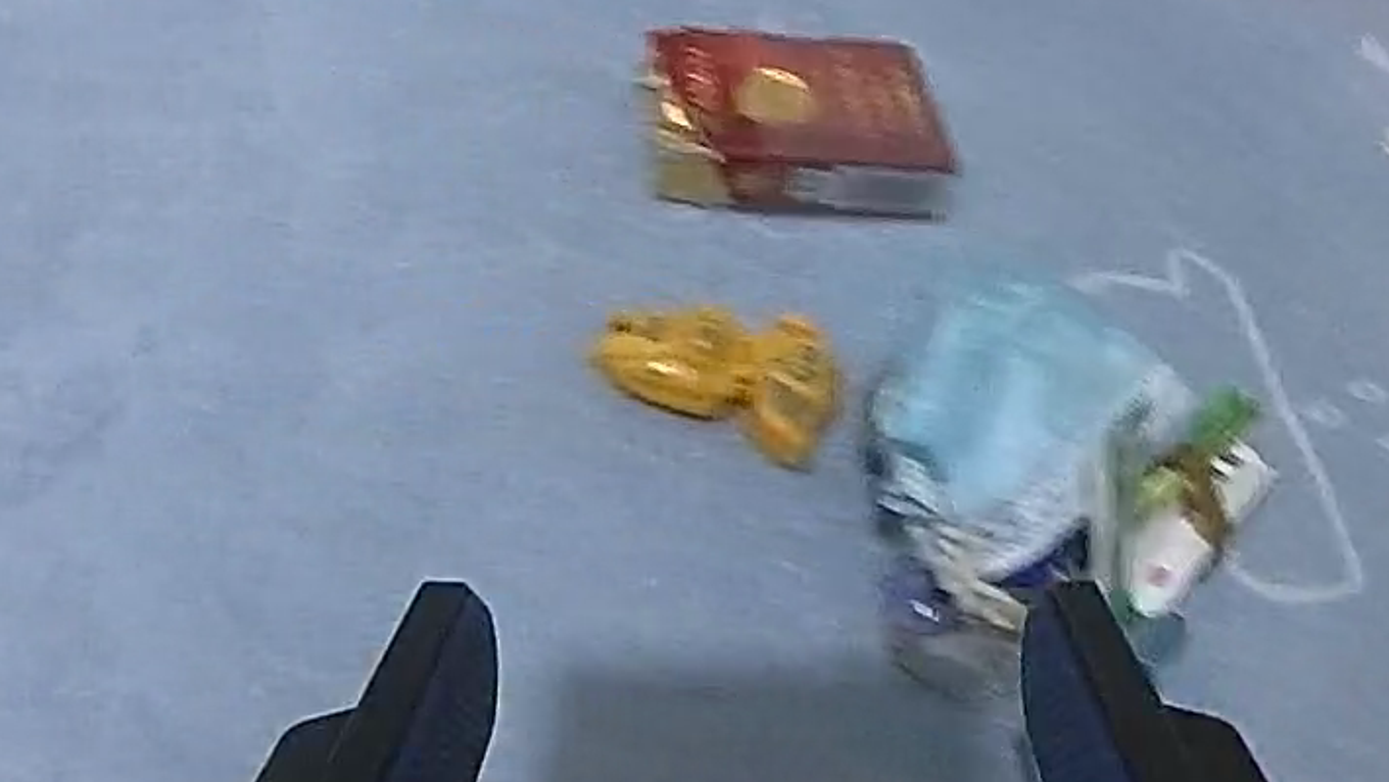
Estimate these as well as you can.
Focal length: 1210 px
(1) In camera-relative terms, what left/right, up/down and forward/back movement carries the red box near [798, 124] to the position of the yellow wrapper near [719, 375]?
Solution: Left: 0.8 inches / down: 2.7 inches / back: 1.8 inches
(2) Given the green-white carton near [1199, 502], is the red box near [798, 124] left or right of it in the image?
Solution: Left
(3) If the robot picked up the red box near [798, 124] and carried it over to the blue packet, would it move up or down in the image?
Solution: Down
(4) hey, in this photo is the yellow wrapper on the left or right side of the blue packet?
Solution: Left
(5) The red box near [798, 124] stays where it is. Does the green-white carton near [1199, 502] need to move up or down in the image to get there?
Solution: Up
